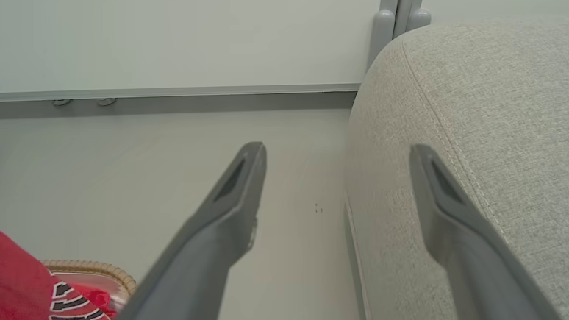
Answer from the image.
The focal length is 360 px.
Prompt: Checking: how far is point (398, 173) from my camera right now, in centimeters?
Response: 29.4 centimeters

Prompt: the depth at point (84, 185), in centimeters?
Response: 67.2 centimeters

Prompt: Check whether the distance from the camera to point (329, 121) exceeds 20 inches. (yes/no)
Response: yes

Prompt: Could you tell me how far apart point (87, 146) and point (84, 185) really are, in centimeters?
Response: 10.3 centimeters

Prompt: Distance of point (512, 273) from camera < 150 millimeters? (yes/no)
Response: yes

